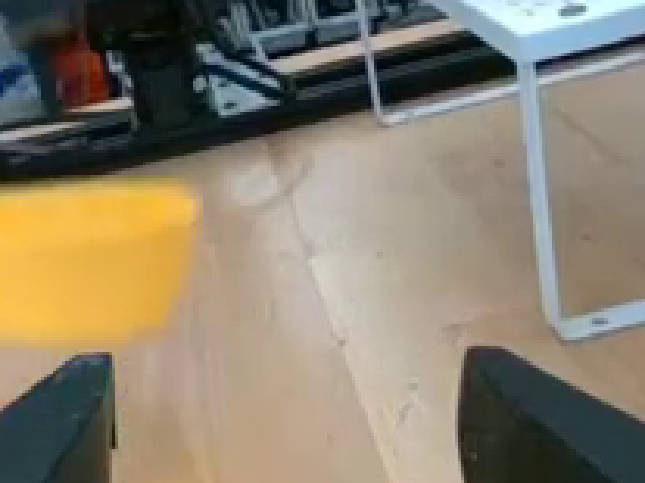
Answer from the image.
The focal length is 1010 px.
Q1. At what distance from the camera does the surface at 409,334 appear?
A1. 468mm

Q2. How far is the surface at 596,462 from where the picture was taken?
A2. 81mm

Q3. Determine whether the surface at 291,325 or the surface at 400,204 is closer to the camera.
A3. The surface at 291,325

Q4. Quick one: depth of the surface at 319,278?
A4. 532mm

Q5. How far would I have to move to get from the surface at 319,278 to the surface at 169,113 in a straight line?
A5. 256mm

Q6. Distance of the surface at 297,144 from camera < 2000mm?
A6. Yes

